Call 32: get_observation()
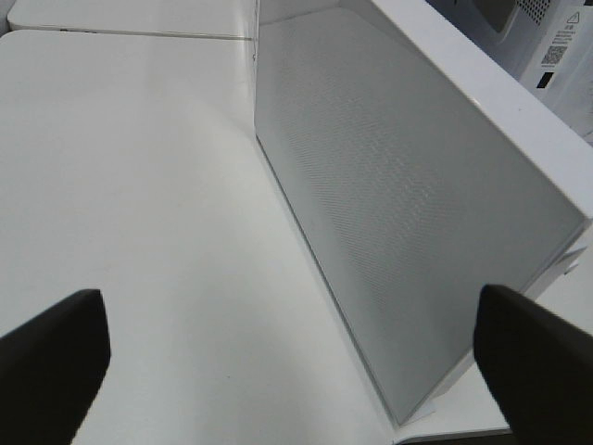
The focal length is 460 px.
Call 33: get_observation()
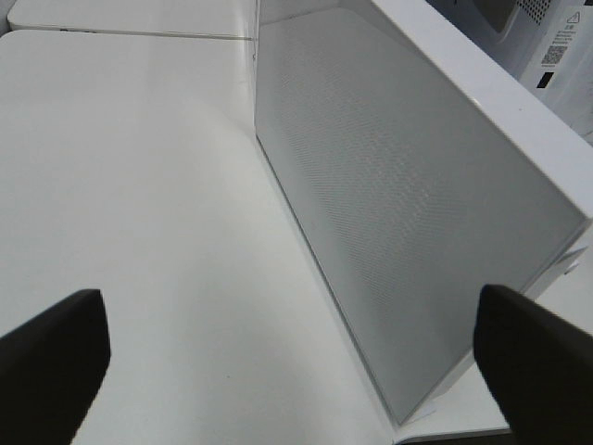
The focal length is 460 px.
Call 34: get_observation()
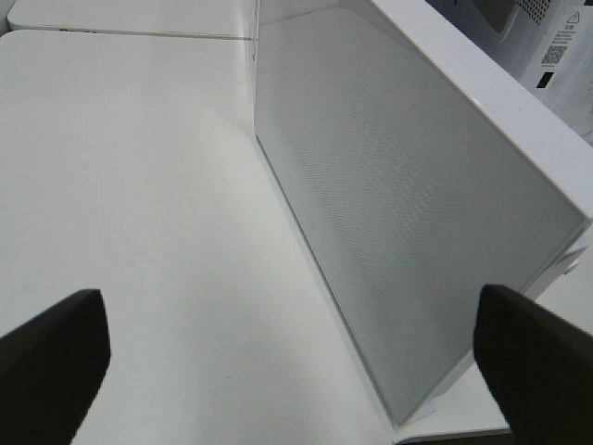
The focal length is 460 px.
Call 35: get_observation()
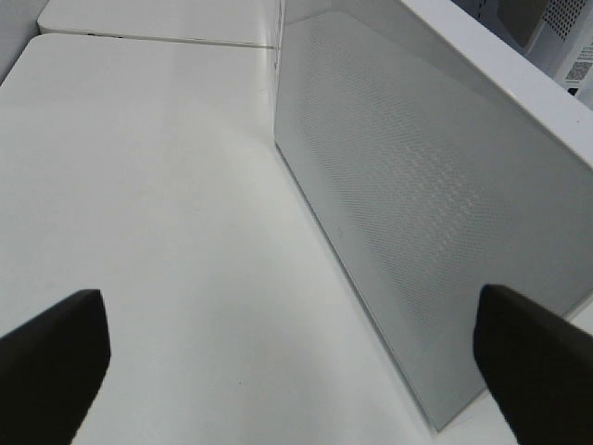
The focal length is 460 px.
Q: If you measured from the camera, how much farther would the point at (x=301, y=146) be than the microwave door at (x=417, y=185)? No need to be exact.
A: approx. 174mm
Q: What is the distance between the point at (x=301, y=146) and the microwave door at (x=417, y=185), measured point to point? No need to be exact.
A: approx. 194mm
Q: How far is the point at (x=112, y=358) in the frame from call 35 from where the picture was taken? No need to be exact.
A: approx. 362mm
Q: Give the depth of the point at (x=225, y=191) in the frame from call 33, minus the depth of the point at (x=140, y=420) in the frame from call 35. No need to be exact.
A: 153mm
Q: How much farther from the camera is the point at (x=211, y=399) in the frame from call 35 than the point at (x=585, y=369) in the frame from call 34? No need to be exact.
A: 265mm
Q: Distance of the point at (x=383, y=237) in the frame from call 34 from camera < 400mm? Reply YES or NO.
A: YES
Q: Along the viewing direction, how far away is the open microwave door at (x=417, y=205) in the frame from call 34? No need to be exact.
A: approx. 252mm
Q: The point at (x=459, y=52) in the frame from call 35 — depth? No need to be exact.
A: approx. 230mm
